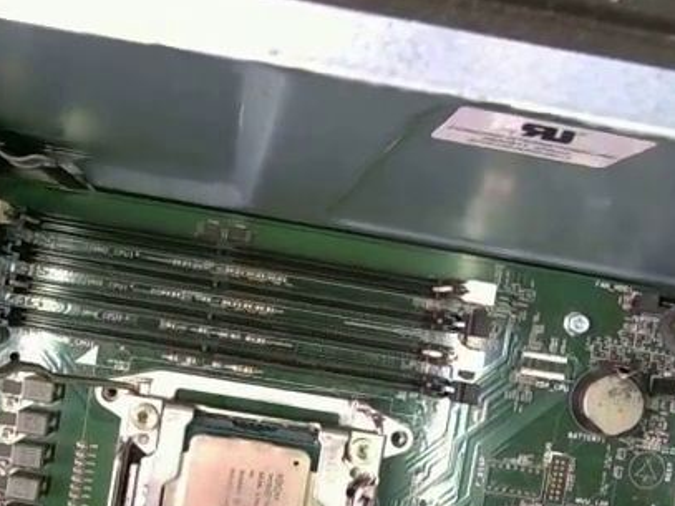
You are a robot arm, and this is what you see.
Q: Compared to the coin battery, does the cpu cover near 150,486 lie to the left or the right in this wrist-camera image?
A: left
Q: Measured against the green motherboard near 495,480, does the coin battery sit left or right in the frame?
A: right
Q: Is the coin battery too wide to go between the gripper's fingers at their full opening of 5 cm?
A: no
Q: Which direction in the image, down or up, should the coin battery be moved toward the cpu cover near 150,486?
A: down
